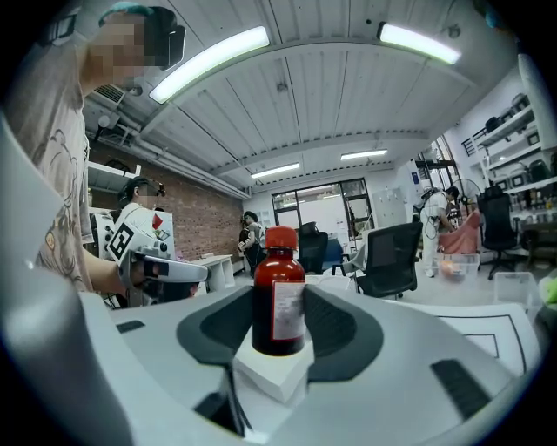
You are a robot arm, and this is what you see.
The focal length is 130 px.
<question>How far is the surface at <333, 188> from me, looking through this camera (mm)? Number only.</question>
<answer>4060</answer>
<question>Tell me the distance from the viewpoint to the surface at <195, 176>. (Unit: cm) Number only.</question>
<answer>250.9</answer>
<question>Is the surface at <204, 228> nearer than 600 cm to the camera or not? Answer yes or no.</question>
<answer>Yes.</answer>
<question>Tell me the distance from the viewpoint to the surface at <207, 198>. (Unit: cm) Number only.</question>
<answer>312.2</answer>
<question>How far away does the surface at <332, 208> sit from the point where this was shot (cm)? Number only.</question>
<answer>402.9</answer>
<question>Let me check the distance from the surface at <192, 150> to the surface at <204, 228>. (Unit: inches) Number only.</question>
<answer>69.3</answer>
